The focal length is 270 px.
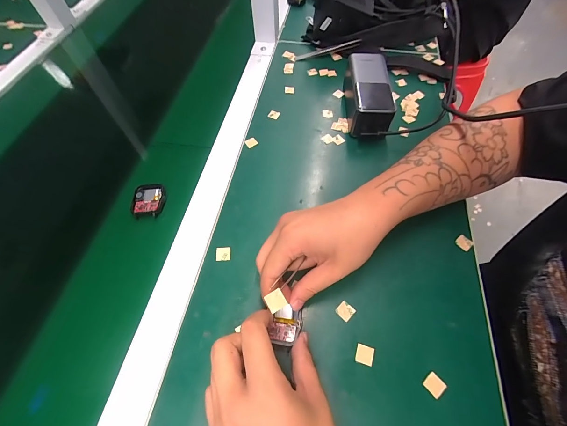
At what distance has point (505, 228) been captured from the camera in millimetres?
433

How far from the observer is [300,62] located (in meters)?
0.491

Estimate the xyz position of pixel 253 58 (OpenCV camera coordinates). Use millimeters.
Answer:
(-57, -290, 508)

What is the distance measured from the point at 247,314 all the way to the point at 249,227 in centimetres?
10.1

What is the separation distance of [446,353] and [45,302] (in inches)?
46.97

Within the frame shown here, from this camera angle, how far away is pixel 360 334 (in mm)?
261

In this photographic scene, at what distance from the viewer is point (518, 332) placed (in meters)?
0.234

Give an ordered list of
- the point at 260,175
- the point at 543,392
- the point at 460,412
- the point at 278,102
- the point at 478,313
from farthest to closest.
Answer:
1. the point at 278,102
2. the point at 260,175
3. the point at 478,313
4. the point at 460,412
5. the point at 543,392

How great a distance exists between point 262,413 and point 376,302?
157 millimetres

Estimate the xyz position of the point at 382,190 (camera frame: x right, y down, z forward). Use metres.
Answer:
(0.093, -0.021, 0.257)

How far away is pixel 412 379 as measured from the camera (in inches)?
9.61

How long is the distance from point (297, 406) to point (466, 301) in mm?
210

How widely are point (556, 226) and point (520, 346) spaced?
106mm

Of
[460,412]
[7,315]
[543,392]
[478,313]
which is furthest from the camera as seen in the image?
[7,315]

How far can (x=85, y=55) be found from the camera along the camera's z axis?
608mm

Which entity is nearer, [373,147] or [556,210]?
[556,210]

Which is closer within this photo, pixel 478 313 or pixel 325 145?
pixel 478 313

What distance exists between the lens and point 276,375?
185mm

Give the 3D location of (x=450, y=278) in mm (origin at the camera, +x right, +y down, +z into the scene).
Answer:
(181, 71, 294)

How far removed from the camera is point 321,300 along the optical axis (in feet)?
0.910

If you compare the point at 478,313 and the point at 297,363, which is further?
the point at 478,313

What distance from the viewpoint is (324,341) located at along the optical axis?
25.8 centimetres

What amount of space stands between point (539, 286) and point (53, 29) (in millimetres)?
886
